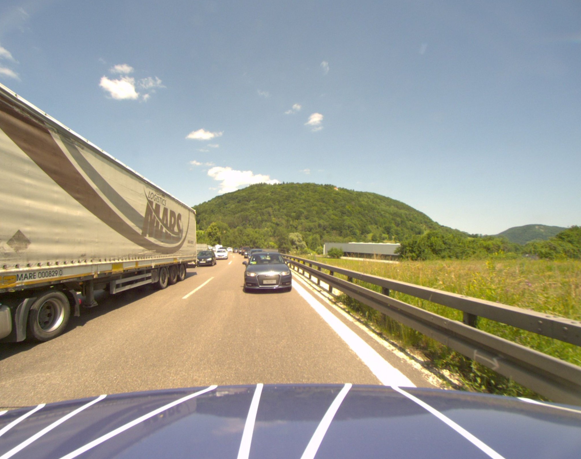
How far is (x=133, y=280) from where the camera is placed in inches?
330

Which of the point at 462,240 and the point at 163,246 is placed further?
the point at 462,240

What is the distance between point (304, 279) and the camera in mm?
13834

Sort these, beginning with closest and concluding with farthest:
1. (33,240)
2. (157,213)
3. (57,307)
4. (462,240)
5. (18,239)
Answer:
(18,239)
(33,240)
(57,307)
(157,213)
(462,240)

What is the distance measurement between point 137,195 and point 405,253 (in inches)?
2466

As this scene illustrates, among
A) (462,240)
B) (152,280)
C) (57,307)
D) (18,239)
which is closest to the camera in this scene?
(18,239)

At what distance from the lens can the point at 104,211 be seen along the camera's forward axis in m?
5.97

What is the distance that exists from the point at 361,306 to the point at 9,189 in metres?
6.33

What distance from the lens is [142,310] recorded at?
6842mm

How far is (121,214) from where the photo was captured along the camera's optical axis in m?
6.75

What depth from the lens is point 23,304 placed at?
12.0 ft

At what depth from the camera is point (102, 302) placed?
7.80 m

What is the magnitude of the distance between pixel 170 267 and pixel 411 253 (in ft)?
197

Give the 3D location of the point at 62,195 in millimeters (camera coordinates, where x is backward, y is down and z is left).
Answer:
(-4638, -673, 4443)

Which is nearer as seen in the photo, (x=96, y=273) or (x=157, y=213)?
(x=96, y=273)

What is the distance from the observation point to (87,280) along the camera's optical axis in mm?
5190

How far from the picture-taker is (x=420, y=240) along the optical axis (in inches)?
2380

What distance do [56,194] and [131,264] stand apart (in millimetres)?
3165

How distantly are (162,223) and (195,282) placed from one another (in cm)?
417

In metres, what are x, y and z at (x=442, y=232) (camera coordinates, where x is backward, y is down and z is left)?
(-71.57, 1.13, -37.57)

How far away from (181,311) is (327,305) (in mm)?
4155

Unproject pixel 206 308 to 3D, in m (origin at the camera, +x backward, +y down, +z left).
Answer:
(-7.04, 2.26, 2.46)

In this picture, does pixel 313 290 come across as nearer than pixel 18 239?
No
